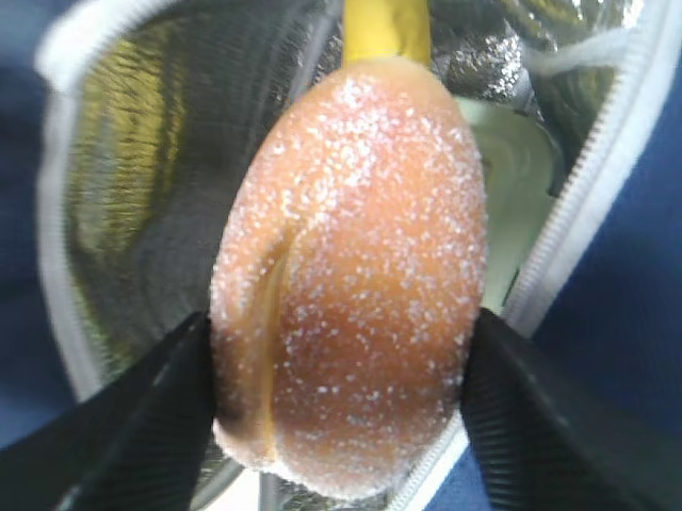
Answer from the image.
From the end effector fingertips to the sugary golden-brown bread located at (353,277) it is 0.032 m.
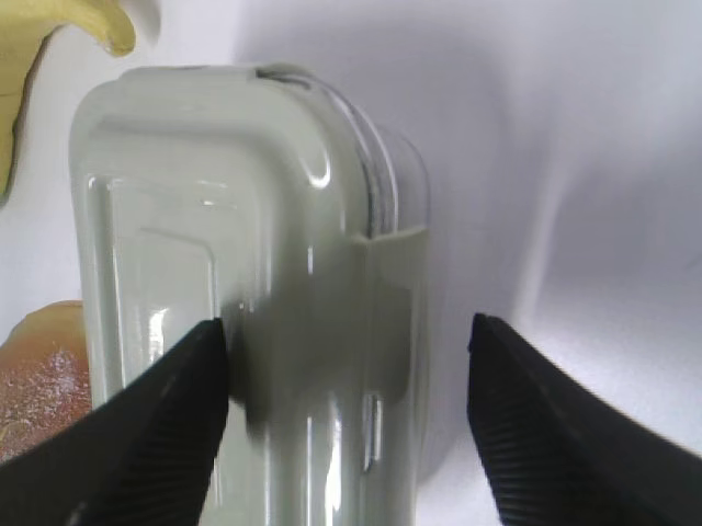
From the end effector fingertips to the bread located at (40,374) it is 0.150 m.
